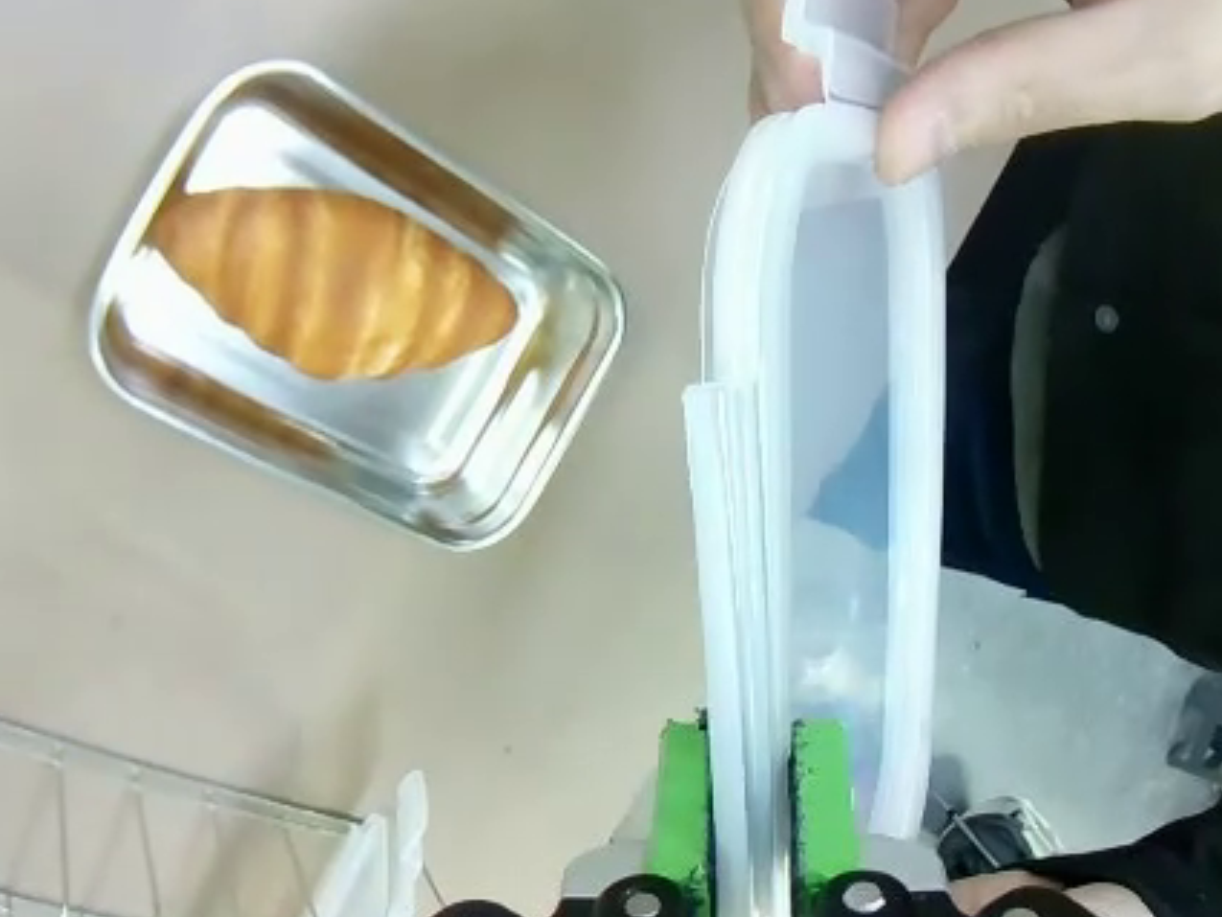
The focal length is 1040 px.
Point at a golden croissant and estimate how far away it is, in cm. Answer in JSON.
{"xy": [326, 277], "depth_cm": 35.5}
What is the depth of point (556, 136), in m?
0.43
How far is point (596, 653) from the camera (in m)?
0.52
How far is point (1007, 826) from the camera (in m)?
2.04
